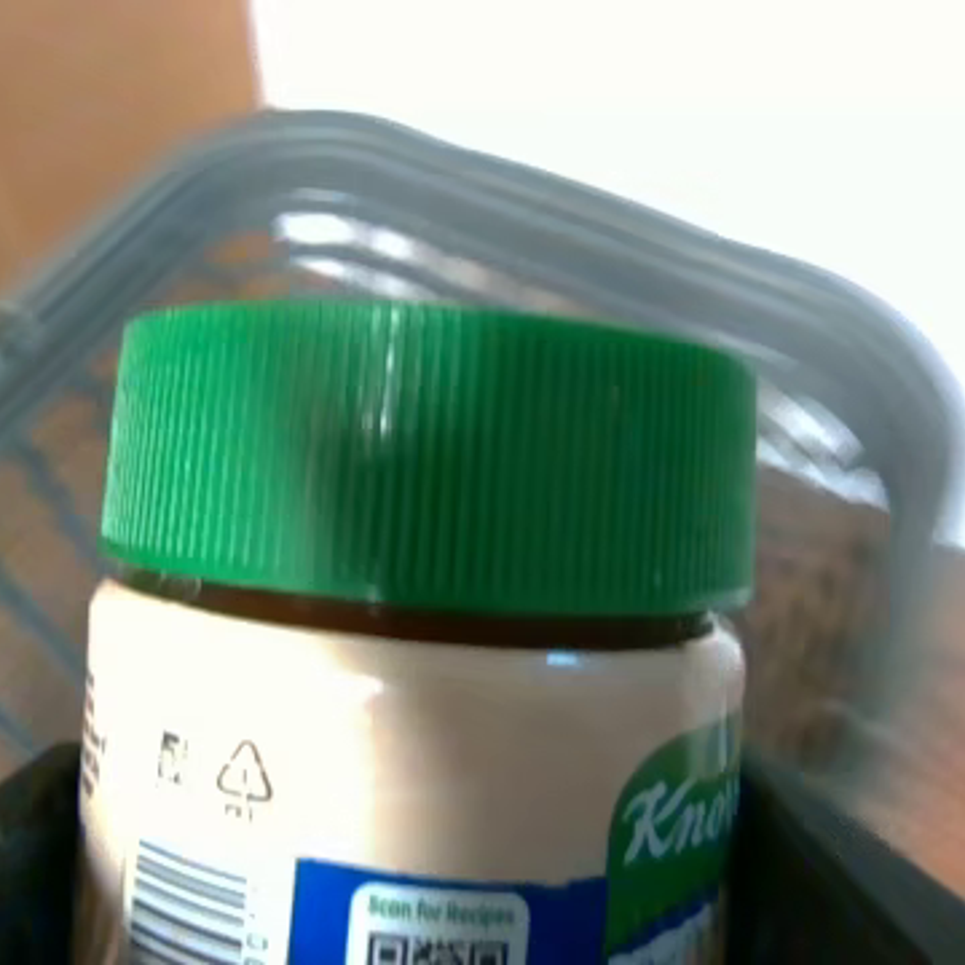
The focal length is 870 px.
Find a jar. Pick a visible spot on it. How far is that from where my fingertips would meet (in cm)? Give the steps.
Where the fingertips would meet: at (373, 791), depth ≈ 9.5 cm
Jar: at (419, 666), depth ≈ 6.3 cm
Ahead = object depth − fingertip depth = 6.3 − 9.5 = -3.2 cm
Right of the fingertips ≈ 0.4 cm
Down from the fingertips ≈ -2.1 cm
Total distance = √(ahead² + right² + down²) = √((-3.2)² + 0.4² + (-2.1)²) = 3.8 cm
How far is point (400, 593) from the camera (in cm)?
6.3
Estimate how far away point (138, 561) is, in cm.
7.4
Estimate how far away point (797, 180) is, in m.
0.421
